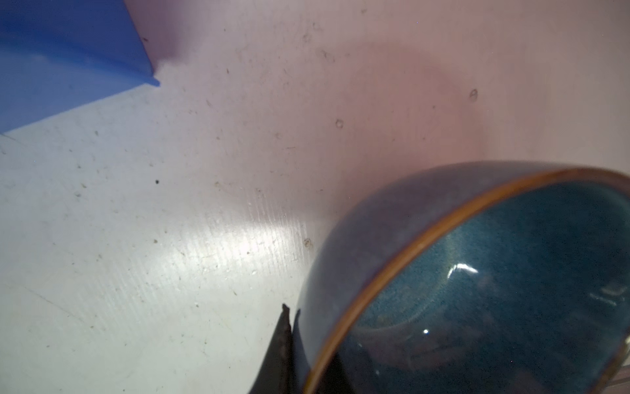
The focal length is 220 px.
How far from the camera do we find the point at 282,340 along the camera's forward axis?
0.229ft

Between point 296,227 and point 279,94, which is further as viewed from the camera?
point 296,227

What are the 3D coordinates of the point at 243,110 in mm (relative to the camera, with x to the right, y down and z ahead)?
(-30, -41, 113)

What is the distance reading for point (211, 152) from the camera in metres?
0.118

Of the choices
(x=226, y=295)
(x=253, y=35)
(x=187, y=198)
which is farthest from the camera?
(x=226, y=295)

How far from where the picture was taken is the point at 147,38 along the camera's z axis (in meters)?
0.099

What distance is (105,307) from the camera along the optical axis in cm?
13.9

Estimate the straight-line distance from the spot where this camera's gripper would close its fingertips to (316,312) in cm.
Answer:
3.4

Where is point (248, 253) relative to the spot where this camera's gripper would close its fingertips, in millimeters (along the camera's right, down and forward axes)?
(-32, -16, 44)

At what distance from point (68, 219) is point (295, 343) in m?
0.140

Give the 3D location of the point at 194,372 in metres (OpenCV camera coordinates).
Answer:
(-0.079, 0.122, 0.162)

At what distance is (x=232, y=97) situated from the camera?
0.111 meters

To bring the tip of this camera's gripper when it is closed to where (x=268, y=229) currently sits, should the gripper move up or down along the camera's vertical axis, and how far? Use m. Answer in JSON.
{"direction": "up", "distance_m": 0.031}

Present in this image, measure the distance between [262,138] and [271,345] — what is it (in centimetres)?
8.8

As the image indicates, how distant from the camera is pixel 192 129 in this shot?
113mm

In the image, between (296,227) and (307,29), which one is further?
(296,227)

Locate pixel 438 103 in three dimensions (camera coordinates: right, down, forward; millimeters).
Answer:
(75, -48, 121)

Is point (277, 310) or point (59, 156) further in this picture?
point (277, 310)

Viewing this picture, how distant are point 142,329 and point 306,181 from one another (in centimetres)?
14.3

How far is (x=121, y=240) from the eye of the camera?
5.02 inches

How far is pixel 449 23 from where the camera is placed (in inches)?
4.36

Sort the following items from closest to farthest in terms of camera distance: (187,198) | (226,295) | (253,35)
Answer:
(253,35) → (187,198) → (226,295)

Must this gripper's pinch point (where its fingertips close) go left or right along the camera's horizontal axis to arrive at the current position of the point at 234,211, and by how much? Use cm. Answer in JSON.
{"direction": "left", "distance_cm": 3.9}

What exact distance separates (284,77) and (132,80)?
6.5 cm

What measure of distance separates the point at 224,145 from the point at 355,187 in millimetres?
77

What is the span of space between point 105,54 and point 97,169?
0.067m

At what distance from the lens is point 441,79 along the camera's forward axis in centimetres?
11.8
